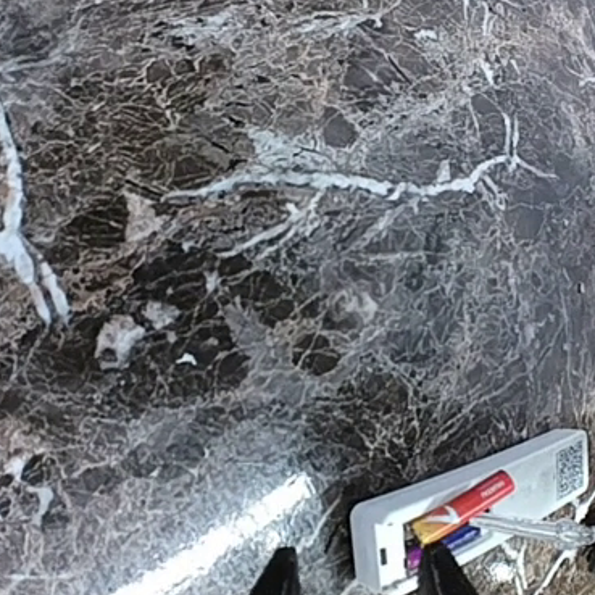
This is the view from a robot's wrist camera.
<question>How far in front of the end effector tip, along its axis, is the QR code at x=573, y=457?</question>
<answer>0.133 meters</answer>
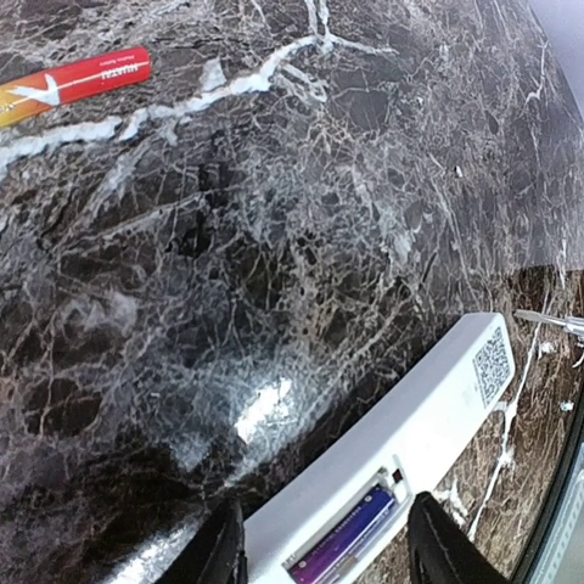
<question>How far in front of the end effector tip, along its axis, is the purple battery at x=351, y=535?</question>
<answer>0.010 meters</answer>
